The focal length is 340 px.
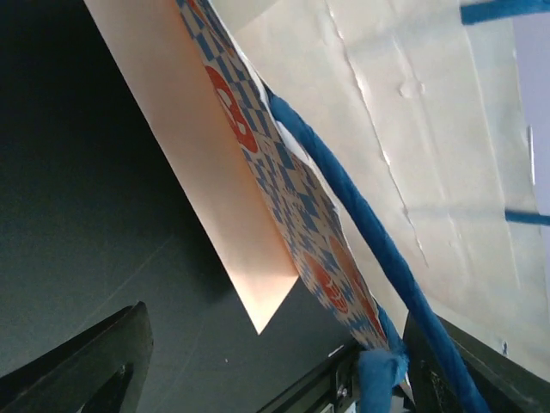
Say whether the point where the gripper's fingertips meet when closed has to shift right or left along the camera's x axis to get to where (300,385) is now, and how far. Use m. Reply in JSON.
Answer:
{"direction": "right", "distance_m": 0.027}

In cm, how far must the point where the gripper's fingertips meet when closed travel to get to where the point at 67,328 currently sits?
16.2

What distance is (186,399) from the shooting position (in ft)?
0.853

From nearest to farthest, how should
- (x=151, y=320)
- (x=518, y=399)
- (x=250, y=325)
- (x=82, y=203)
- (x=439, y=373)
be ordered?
(x=518, y=399)
(x=439, y=373)
(x=82, y=203)
(x=151, y=320)
(x=250, y=325)

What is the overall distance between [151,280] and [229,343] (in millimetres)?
102

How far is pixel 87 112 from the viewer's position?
208 mm

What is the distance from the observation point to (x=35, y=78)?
0.186m

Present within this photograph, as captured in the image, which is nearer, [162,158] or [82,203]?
[82,203]

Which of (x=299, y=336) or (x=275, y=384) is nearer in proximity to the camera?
(x=275, y=384)

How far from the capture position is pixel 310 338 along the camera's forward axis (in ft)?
1.344

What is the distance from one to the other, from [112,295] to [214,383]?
126 mm

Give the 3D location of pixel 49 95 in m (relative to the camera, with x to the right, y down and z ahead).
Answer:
(-0.130, -0.065, 0.191)

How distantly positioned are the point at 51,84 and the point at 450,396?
235 millimetres

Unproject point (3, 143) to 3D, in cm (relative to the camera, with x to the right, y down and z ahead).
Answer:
(-14.2, -3.4, 17.3)

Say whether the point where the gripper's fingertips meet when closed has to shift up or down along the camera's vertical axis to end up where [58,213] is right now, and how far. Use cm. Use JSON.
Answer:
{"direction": "up", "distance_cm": 3.0}

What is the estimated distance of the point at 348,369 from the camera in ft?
1.513

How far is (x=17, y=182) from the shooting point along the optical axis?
6.99 inches

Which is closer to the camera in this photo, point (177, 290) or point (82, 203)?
point (82, 203)

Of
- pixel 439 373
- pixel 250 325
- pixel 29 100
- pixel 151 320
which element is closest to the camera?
pixel 439 373

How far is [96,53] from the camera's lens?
0.213m

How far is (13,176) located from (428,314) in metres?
0.205

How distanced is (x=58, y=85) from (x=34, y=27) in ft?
0.103

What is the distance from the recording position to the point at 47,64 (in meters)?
0.191

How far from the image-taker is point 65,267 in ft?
0.641

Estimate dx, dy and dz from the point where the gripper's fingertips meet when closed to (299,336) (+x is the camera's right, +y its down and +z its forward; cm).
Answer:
(2.6, 11.5, 29.5)

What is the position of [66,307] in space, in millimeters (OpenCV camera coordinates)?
(-123, 58, 195)
